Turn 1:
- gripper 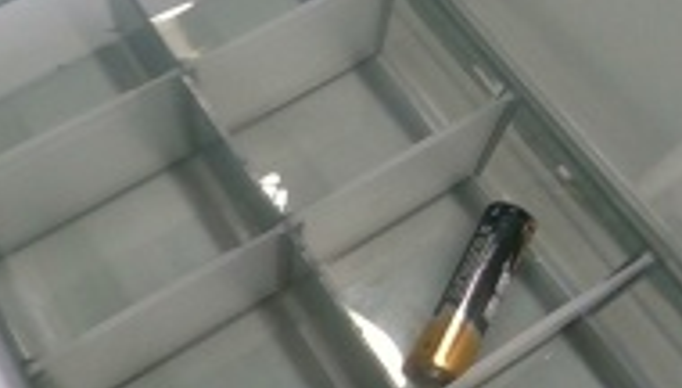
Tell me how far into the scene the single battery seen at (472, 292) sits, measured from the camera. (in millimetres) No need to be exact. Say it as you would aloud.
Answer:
one hundred ninety-six millimetres
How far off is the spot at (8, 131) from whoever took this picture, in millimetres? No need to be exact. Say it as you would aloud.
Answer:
two hundred twenty-one millimetres
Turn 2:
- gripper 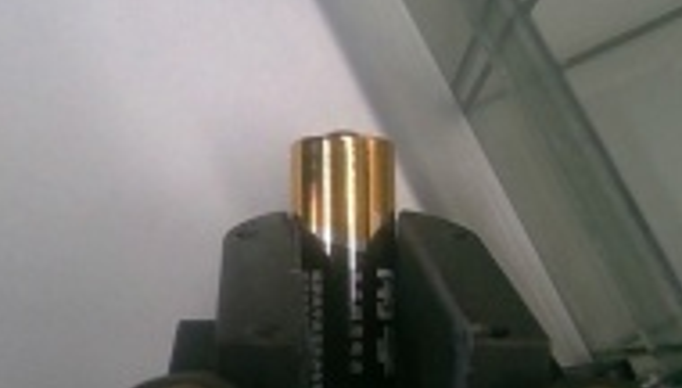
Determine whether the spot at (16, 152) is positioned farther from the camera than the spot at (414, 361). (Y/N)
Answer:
Y
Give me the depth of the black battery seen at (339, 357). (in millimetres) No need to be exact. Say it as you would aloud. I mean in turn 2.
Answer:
eighty-eight millimetres
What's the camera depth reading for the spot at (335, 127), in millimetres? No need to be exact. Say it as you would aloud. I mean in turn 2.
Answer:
one hundred thirty-seven millimetres
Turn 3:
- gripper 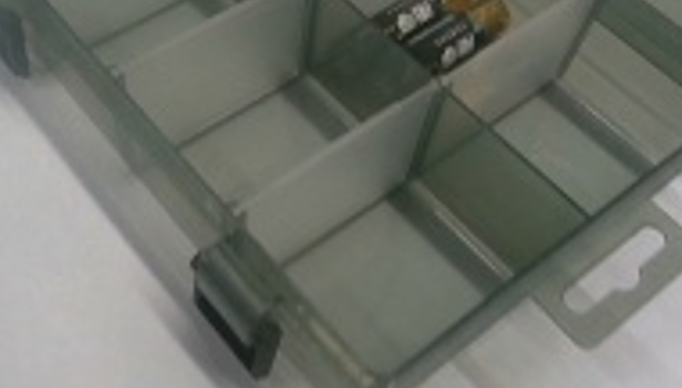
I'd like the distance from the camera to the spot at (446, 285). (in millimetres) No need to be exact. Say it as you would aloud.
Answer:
two hundred nine millimetres
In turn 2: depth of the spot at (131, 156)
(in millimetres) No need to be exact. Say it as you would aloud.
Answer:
one hundred thirty-five millimetres
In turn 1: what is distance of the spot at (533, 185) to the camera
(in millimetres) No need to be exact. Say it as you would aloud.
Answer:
two hundred twenty-four millimetres
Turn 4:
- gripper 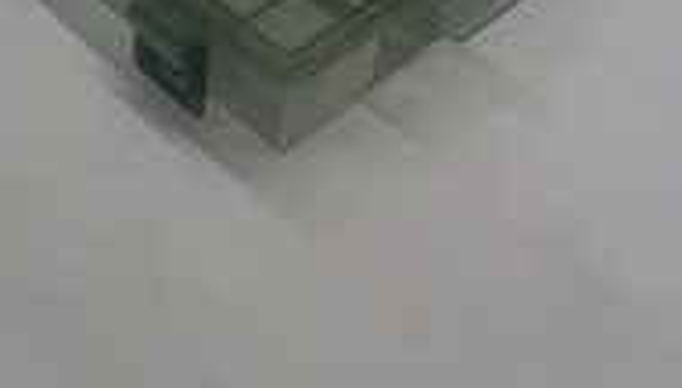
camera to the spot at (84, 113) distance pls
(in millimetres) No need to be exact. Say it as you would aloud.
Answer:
two hundred twenty-three millimetres
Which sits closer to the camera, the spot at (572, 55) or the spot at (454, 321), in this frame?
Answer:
the spot at (454, 321)
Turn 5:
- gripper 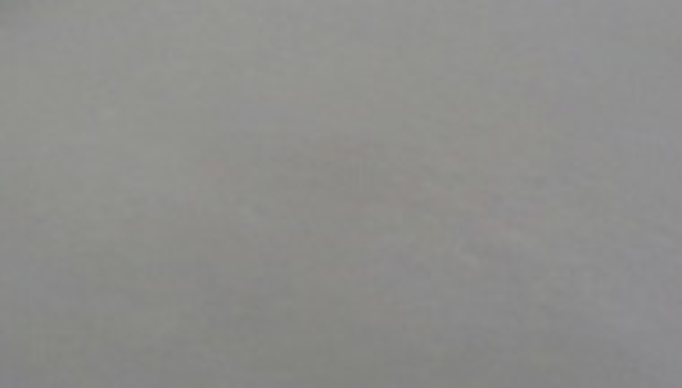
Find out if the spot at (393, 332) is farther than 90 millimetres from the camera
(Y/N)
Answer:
Y
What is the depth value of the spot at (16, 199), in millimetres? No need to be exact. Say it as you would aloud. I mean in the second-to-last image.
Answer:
two hundred five millimetres
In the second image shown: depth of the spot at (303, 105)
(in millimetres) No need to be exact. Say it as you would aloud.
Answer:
one hundred thirty-eight millimetres
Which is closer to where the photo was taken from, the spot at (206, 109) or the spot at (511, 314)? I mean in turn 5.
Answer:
the spot at (511, 314)
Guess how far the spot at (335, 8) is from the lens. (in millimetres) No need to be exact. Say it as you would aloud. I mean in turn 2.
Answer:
one hundred forty-two millimetres
